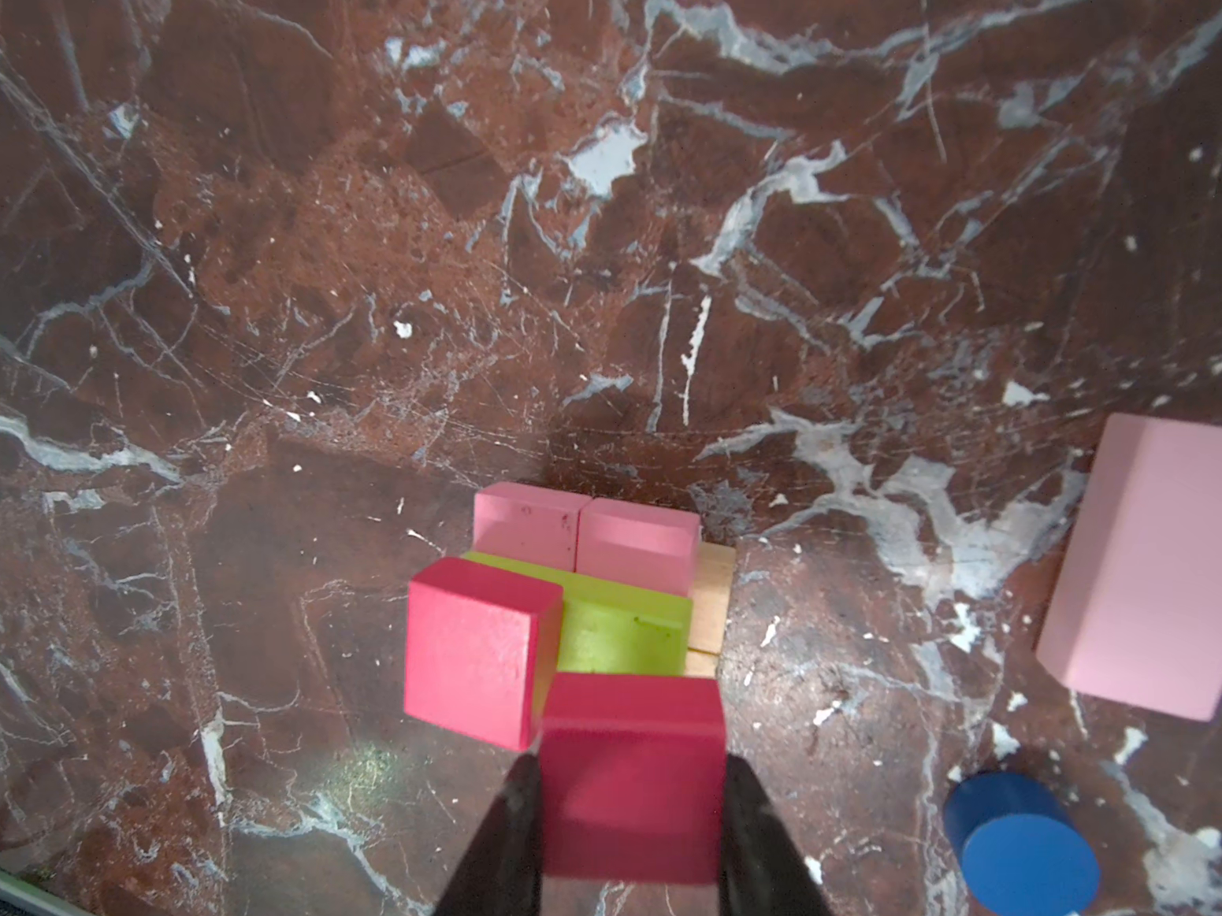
The red cube near x=636, y=733 less wide than 1 centimetre? (yes/no) No.
Please compute the straight-line distance between the blue disc near x=1030, y=864 and the pink bar near x=1192, y=494. 9.2 centimetres.
